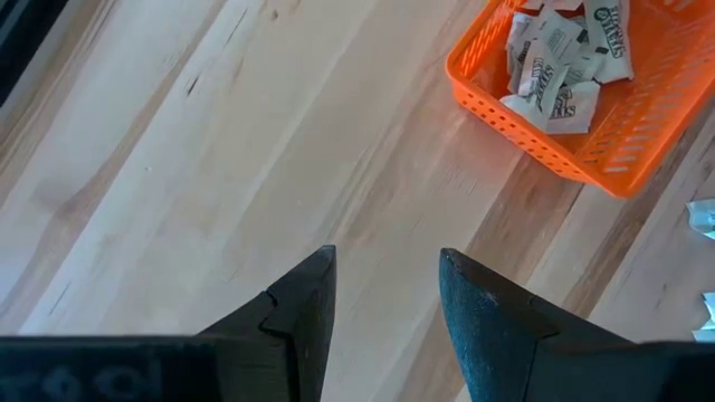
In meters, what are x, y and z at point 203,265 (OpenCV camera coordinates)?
(-0.104, 0.040, 0.239)

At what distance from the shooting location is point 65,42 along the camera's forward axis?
0.25m

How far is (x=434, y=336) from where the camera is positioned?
0.23 m

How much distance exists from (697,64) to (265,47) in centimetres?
25.3

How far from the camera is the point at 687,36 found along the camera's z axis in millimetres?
219

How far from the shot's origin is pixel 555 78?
0.21 meters

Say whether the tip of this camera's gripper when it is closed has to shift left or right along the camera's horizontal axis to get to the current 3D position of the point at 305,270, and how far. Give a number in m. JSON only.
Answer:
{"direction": "left", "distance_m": 0.023}

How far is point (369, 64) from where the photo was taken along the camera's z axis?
0.24 metres

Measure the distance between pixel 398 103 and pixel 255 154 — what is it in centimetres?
10.1

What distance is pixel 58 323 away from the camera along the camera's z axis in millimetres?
240

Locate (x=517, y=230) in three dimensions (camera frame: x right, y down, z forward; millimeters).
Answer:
(102, 17, 234)

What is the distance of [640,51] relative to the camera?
23.3cm

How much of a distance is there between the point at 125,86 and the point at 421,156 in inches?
8.20

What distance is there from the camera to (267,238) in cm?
23.9

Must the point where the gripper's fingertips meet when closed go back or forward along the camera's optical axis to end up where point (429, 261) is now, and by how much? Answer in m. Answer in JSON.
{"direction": "forward", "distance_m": 0.125}

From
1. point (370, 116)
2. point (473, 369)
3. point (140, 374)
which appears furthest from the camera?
point (370, 116)

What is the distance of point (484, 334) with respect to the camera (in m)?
0.08

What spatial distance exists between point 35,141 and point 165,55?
0.355 ft

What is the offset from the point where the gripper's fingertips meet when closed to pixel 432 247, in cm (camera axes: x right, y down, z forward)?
(3.7, 0.9, 12.6)

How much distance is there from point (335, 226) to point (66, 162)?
0.625ft

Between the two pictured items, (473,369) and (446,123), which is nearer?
(473,369)

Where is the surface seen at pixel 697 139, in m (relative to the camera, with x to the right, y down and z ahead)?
(0.218, -0.042, 0.231)

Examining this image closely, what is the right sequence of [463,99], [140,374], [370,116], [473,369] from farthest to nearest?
[370,116] > [463,99] > [473,369] > [140,374]

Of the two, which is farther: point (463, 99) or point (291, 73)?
point (291, 73)

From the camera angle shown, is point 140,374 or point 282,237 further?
point 282,237

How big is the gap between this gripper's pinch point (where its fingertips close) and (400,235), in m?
0.13

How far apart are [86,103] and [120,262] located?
0.370 ft
